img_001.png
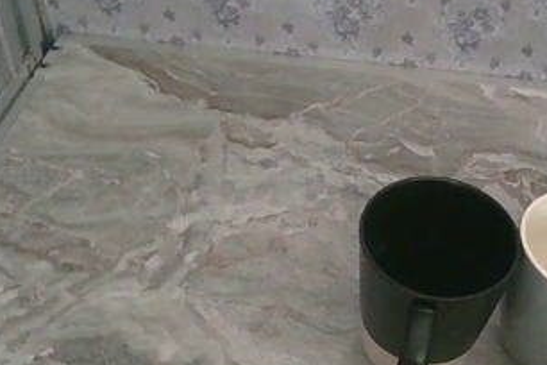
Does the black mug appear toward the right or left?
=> Right.
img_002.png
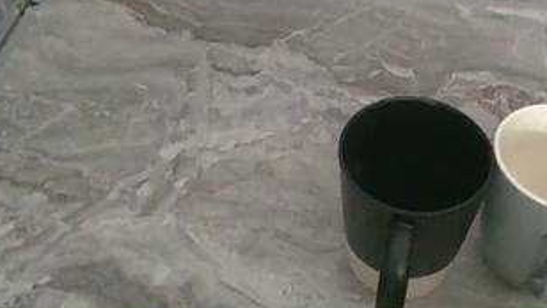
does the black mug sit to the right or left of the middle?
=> Right.
